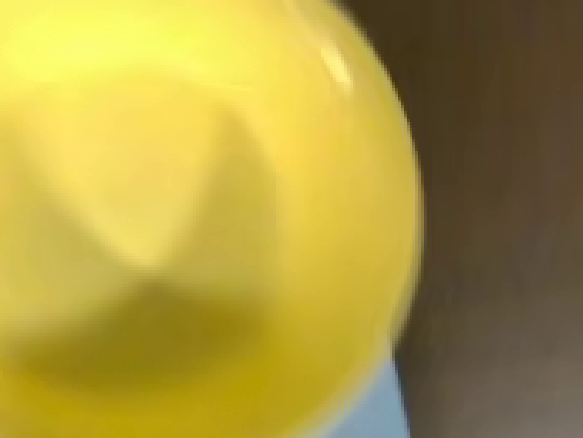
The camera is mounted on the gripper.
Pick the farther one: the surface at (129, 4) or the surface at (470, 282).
The surface at (470, 282)
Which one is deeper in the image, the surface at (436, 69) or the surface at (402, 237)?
The surface at (436, 69)
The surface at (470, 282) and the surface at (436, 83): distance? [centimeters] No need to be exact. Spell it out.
Six centimetres
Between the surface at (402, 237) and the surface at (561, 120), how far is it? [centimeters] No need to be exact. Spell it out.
Fourteen centimetres
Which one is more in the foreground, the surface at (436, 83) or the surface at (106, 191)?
The surface at (106, 191)
